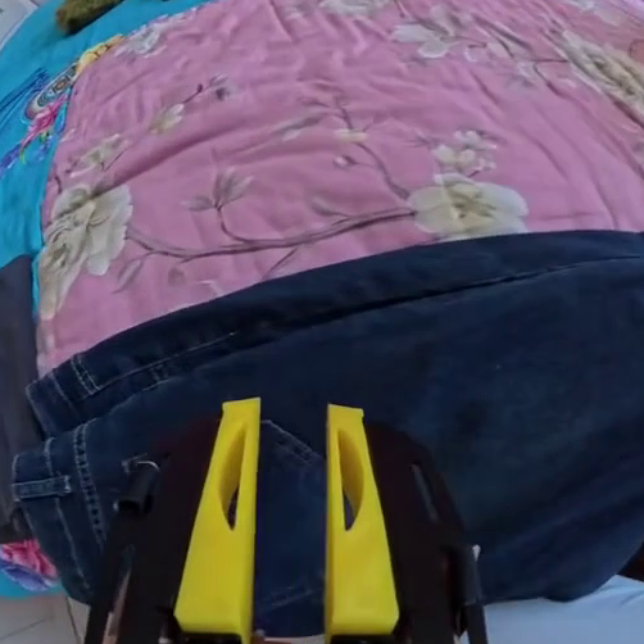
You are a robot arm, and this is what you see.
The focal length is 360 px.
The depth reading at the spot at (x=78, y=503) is 202 mm.
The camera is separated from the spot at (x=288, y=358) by 220 mm.
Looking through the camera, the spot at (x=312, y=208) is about 282 mm away.
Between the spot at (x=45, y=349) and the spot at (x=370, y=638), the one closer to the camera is the spot at (x=370, y=638).
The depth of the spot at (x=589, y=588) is 165 mm.
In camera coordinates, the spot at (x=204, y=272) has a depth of 275 mm.
